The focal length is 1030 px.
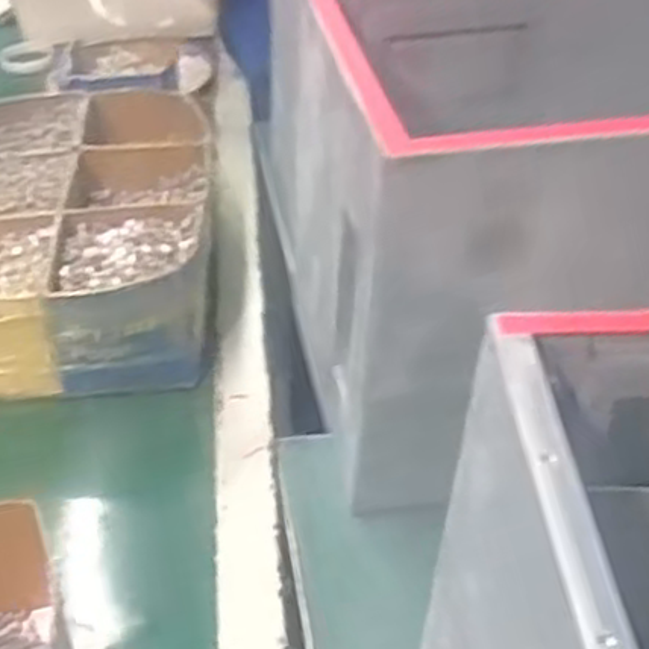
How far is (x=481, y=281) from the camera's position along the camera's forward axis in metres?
0.70

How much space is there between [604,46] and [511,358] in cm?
72.5

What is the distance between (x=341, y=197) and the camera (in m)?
0.79

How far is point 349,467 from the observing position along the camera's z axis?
858 millimetres

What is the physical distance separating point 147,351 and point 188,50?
0.74 m

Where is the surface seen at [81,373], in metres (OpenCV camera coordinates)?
(-0.226, 0.045, 0.949)

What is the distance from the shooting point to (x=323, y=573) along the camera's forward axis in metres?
0.79

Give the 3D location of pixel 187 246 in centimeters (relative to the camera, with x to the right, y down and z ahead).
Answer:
(-12.5, -6.9, 94.7)

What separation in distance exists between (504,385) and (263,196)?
32.15 inches

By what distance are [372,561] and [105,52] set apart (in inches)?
32.44

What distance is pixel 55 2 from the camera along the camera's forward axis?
64.86 inches

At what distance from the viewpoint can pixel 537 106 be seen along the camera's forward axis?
1.17 m

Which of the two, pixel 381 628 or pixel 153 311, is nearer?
pixel 381 628

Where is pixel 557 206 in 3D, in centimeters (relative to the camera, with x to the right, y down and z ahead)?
(14.2, -6.9, 70.2)

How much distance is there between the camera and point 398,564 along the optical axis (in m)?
0.78

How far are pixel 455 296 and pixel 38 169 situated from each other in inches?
21.00

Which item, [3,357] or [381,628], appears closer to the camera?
[381,628]

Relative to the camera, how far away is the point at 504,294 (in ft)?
2.31

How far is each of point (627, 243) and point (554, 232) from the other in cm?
5.1

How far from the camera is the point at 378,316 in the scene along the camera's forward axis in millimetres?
736
